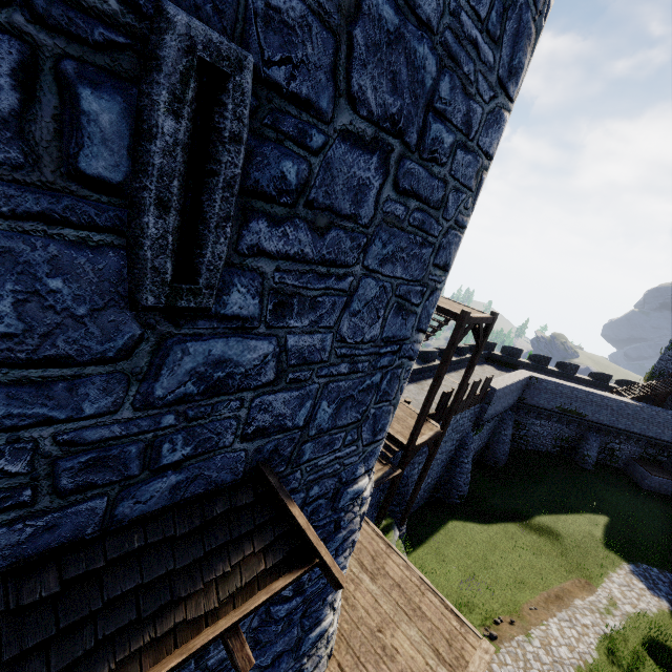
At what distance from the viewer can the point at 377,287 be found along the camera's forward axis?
375 cm

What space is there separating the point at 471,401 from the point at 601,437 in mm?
19331

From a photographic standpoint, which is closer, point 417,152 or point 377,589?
point 417,152

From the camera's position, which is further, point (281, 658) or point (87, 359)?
point (281, 658)

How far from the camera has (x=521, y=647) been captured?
13.9 m

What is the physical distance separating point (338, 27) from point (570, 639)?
22243 millimetres

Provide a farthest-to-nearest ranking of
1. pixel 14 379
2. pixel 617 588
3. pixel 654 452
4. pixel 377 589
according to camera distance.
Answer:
pixel 654 452, pixel 617 588, pixel 377 589, pixel 14 379

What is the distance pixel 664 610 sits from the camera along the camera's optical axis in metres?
17.6

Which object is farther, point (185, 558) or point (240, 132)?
point (185, 558)

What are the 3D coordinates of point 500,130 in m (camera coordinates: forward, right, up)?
(4.14, 2.02, 2.53)

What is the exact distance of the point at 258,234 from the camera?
2498 millimetres

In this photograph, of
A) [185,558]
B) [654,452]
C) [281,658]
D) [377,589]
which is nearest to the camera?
[185,558]

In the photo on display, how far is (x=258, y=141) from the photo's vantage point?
2.22 meters

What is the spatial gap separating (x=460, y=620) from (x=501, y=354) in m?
27.8

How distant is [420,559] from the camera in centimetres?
1831

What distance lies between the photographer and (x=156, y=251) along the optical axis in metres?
1.96

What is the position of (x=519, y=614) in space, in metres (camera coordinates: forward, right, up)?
(15.59, 8.50, -12.94)

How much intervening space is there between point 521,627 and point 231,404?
63.4 ft

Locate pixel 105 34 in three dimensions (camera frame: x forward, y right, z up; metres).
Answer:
(1.55, -1.06, 1.39)

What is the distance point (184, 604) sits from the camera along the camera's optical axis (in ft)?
9.78

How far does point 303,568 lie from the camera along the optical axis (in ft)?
12.6

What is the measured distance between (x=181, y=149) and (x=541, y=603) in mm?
23271

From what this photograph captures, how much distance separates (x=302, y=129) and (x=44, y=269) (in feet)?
5.97
